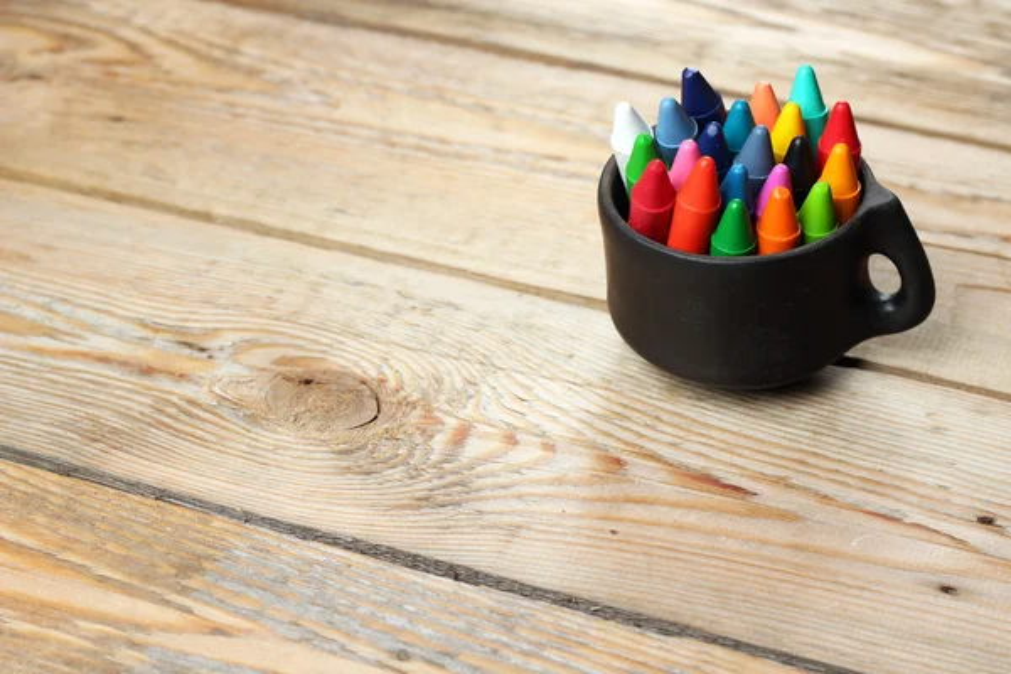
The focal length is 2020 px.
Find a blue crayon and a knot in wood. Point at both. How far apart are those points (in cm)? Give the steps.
Blue crayon: at (673, 128), depth ~ 49.7 cm
Knot in wood: at (319, 401), depth ~ 53.0 cm
Difference across the image ~ 11.3 cm
Depth difference = 53.0 - 49.7 = 3.3 cm
Straight-line distance = sqrt(difference across the image**2 + depth difference**2) = sqrt(11.3**2 + 3.3**2) = 11.8 cm
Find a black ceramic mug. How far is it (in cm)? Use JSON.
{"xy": [762, 295], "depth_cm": 48.5}
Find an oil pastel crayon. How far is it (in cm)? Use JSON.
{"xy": [696, 209], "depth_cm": 47.8}
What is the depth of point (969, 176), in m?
0.604
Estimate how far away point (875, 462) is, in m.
0.505
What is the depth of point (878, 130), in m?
0.626
